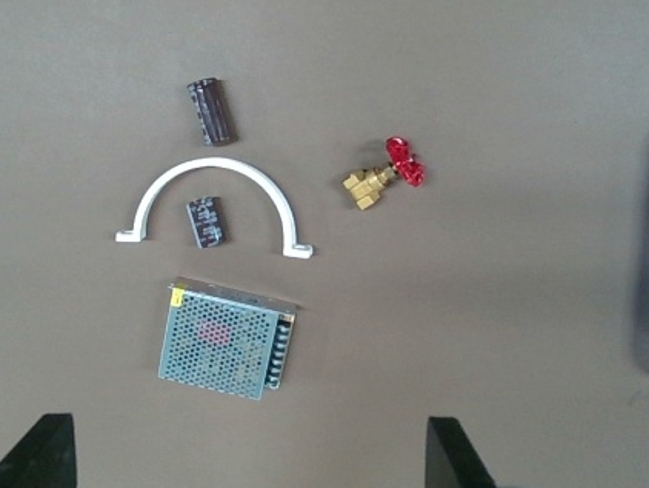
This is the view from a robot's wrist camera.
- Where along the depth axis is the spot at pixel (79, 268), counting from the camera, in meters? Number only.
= 0.627
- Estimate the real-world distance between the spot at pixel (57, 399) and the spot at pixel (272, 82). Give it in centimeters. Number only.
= 42.5
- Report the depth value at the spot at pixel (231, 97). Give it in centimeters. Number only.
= 58.7
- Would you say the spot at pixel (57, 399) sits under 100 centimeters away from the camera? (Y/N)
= Y.
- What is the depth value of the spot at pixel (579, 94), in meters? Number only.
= 0.583
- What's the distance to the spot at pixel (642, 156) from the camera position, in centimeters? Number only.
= 59.5
